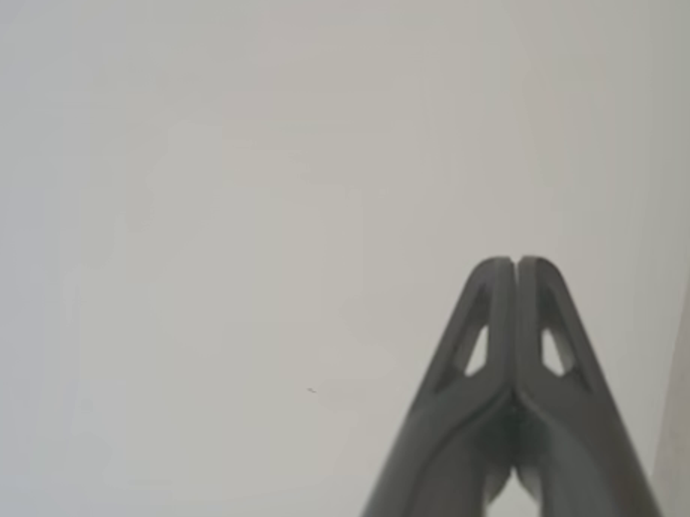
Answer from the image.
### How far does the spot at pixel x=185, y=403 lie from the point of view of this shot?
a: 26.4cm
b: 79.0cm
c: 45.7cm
b: 79.0cm

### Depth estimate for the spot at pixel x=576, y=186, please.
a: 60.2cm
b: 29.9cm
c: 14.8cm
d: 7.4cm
a: 60.2cm

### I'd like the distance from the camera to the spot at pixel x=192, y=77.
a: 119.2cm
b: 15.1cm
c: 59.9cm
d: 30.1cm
c: 59.9cm

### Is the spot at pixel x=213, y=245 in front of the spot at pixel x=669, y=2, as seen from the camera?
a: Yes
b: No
b: No

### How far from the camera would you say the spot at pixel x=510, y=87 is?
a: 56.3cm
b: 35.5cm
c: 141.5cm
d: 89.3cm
a: 56.3cm

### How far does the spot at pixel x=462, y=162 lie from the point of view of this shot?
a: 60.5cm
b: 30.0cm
a: 60.5cm

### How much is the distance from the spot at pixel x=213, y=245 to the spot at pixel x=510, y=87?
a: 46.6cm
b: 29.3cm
b: 29.3cm

